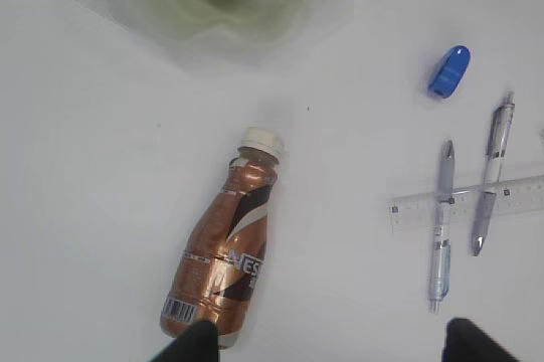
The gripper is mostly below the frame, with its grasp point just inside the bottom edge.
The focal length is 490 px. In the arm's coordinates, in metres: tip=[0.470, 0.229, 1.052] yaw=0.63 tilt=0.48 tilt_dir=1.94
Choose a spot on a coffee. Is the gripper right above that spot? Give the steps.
Coffee: at (225, 252)
Going straight down, the gripper lands at: (281, 298)
Gap right in the image ≈ -0.042 m
Gap up in the image ≈ 0.034 m
Image right, in the arm's axes = (cos(yaw), sin(yaw)) = (cos(0.63), sin(0.63)) = (0.808, 0.589)
Image up, in the arm's axes = (-sin(yaw), cos(yaw)) = (-0.589, 0.808)
Move = gap right × image right + gap up × image up = -0.042 × (0.808, 0.589) + 0.034 × (-0.589, 0.808) = (-0.054, 0.003) m
Goal = tip + move = (0.470, 0.229) + (-0.054, 0.003) = (0.416, 0.232) m
Length of the move = √((-0.054)² + 0.003²) = 0.054 m
Lined up (within 0.02 m)? 0.054 ≥ 0.02, so no
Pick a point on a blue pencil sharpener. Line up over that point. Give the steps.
Blue pencil sharpener: at (447, 72)
Going straight down, the gripper lands at: (281, 298)
Gap right in the image ≈ 0.133 m
Gap up in the image ≈ 0.185 m
Image right, in the arm's axes = (cos(yaw), sin(yaw)) = (cos(0.63), sin(0.63)) = (0.808, 0.589)
Image up, in the arm's axes = (-sin(yaw), cos(yaw)) = (-0.589, 0.808)
Move = gap right × image right + gap up × image up = 0.133 × (0.808, 0.589) + 0.185 × (-0.589, 0.808) = (-0.002, 0.228) m
Goal = tip + move = (0.470, 0.229) + (-0.002, 0.228) = (0.468, 0.457) m
Length of the move = √((-0.002)² + 0.228²) = 0.228 m
Lined up before moving (within 0.02 m)? 0.228 ≥ 0.02, so no
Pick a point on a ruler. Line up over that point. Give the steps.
Ruler: at (524, 195)
Going straight down, the gripper lands at: (281, 298)
Gap right in the image ≈ 0.208 m
Gap up in the image ≈ 0.088 m
Image right, in the arm's axes = (cos(yaw), sin(yaw)) = (cos(0.63), sin(0.63)) = (0.808, 0.589)
Image up, in the arm's axes = (-sin(yaw), cos(yaw)) = (-0.589, 0.808)
Move = gap right × image right + gap up × image up = 0.208 × (0.808, 0.589) + 0.088 × (-0.589, 0.808) = (0.116, 0.194) m
Goal = tip + move = (0.470, 0.229) + (0.116, 0.194) = (0.586, 0.423) m
Length of the move = √(0.116² + 0.194²) = 0.226 m
Lined up before moving (within 0.02 m)? 0.226 ≥ 0.02, so no
